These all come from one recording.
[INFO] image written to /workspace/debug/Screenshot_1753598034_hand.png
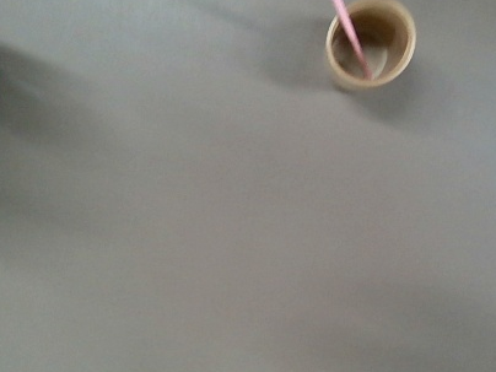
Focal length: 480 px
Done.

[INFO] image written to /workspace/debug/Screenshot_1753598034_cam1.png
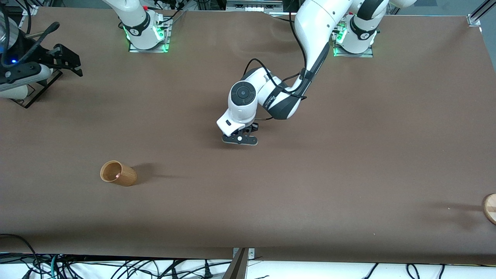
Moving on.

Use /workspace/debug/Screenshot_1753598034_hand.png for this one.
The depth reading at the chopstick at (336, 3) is 42 cm.
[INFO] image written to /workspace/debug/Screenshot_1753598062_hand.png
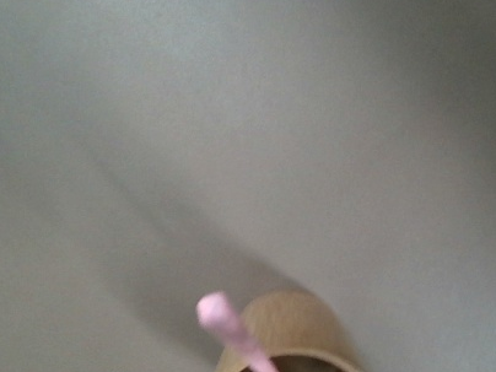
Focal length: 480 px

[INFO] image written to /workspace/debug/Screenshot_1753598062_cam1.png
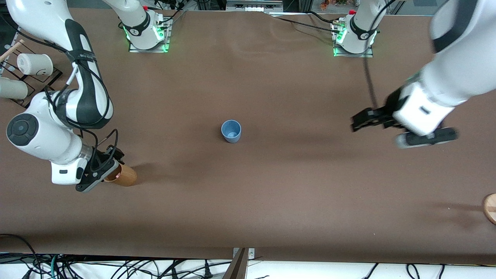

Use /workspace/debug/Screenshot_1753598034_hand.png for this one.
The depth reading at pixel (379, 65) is 55 cm.
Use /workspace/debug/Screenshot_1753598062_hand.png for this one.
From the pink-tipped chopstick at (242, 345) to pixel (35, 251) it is 23 cm.
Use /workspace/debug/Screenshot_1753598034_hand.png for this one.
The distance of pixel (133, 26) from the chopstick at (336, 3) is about 28 cm.
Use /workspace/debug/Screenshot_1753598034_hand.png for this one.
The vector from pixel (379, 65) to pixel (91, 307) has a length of 48 cm.
